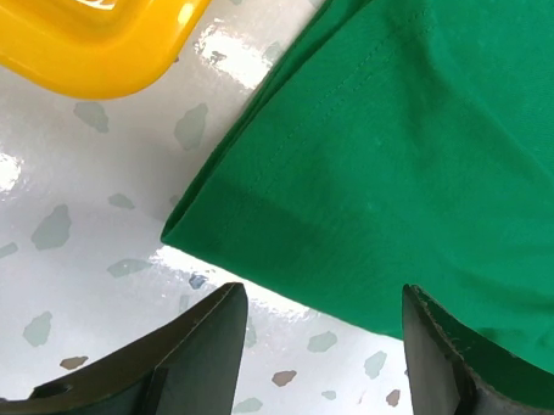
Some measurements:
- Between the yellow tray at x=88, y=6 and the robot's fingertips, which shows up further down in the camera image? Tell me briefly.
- The robot's fingertips are further down in the camera image.
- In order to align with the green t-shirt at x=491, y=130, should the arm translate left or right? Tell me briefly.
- The green t-shirt at x=491, y=130 lies to the gripper's right.
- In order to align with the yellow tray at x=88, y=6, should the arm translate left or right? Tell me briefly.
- The yellow tray at x=88, y=6 lies to the gripper's left.
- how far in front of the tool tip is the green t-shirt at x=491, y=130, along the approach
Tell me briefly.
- The approach-axis offset between the TCP and the green t-shirt at x=491, y=130 is 91 millimeters.
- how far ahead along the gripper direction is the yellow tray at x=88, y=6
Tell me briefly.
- The gripper's remaining advance to be level with the yellow tray at x=88, y=6 is 58 millimeters.
